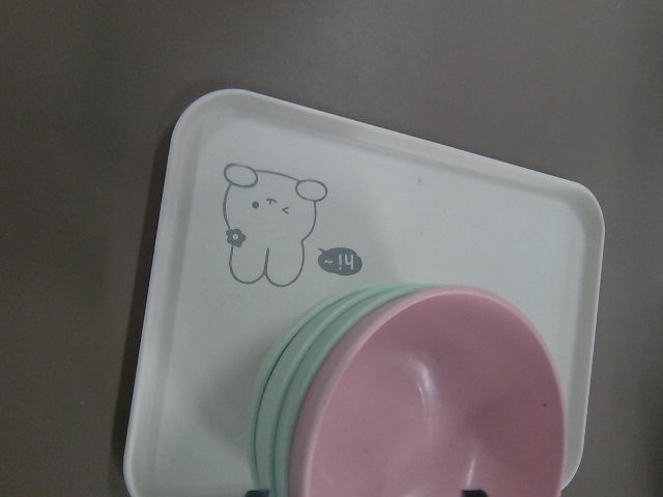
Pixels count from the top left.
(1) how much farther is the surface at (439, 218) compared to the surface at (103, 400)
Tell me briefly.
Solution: I'd say 7.7 cm.
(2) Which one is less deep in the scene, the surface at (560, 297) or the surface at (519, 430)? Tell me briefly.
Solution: That's the surface at (519, 430).
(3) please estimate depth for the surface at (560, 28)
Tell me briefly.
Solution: It's roughly 35.8 cm from the lens.
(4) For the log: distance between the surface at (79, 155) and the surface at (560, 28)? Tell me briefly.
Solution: About 34.1 cm, straight-line.
